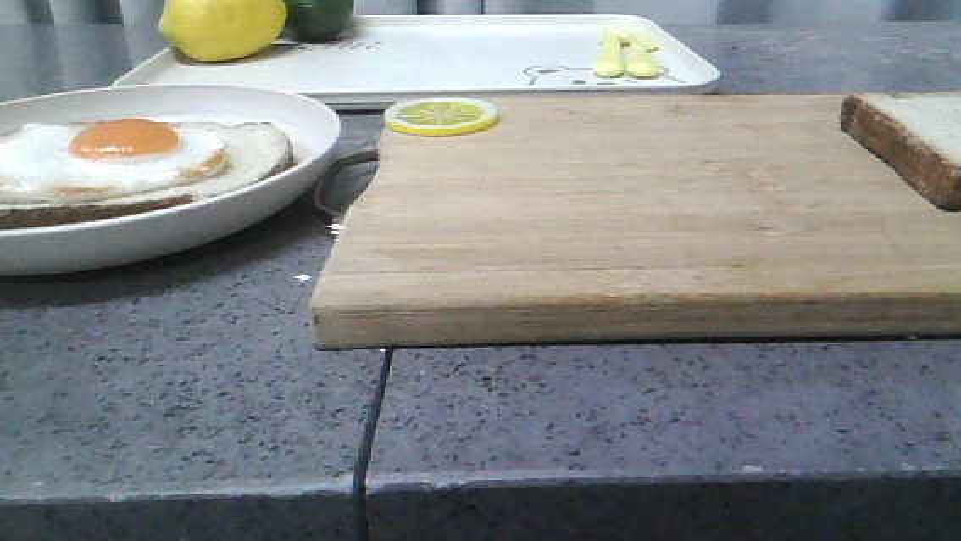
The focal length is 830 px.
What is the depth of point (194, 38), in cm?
58.3
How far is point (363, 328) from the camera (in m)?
0.254
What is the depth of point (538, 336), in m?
0.258
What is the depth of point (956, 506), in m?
0.214
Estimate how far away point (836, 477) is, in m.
0.210
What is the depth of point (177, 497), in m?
0.202
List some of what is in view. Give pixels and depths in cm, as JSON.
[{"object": "yellow lemon", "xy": [212, 16], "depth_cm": 58.3}, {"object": "fried egg", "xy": [88, 156], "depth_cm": 33.9}]
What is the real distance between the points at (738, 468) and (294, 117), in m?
0.297
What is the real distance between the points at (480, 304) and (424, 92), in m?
0.267
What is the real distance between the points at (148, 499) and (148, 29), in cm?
71.1
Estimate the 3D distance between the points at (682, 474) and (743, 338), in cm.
6.6
